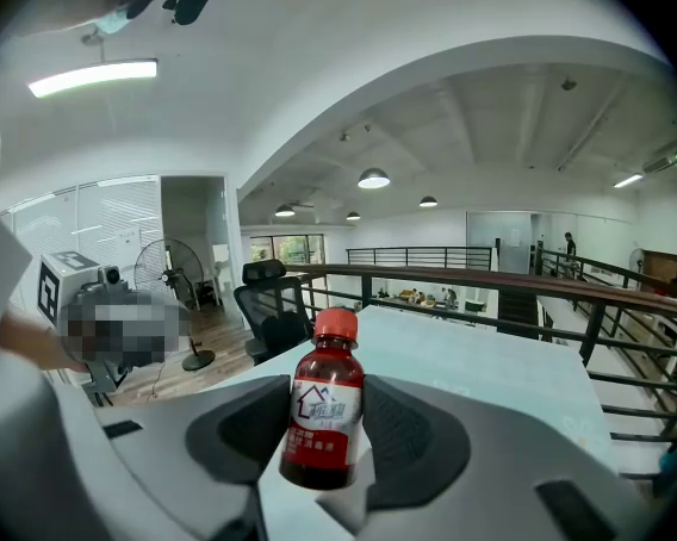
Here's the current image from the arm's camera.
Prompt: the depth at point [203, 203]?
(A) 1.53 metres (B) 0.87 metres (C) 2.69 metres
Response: (C)

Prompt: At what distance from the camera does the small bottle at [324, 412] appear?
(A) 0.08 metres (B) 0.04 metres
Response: (A)

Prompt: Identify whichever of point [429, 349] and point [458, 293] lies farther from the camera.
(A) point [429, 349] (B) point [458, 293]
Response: (B)

